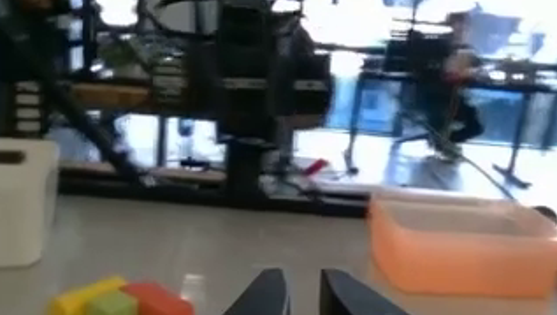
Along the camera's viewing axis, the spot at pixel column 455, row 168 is 392 cm out.
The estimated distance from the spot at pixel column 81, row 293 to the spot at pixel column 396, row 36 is 386 cm.
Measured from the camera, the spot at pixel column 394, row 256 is 55 cm away.
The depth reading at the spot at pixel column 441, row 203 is 65 cm.
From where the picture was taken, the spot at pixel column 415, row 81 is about 404 cm away.
